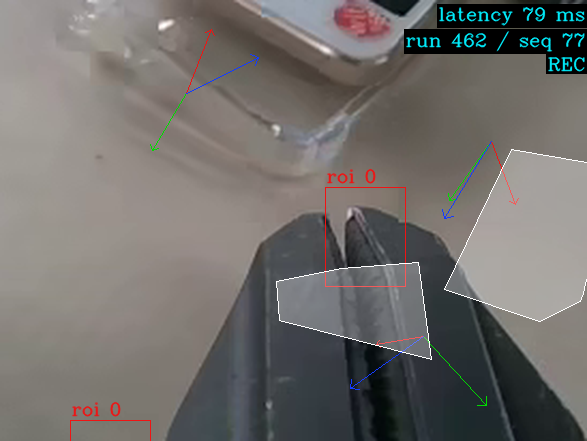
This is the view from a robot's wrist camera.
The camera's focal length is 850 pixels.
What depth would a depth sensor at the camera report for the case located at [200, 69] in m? Maybe 0.149 m.
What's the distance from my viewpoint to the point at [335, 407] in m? It's 0.064 m away.
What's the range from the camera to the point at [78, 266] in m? 0.122 m or so.
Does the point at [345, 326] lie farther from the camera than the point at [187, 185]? no
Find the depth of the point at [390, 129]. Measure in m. It's roughly 0.150 m from the lens.
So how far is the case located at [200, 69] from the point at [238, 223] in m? Close to 0.033 m.
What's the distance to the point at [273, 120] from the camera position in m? Somewhere near 0.145 m.
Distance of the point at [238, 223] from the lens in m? It's roughly 0.132 m from the lens.
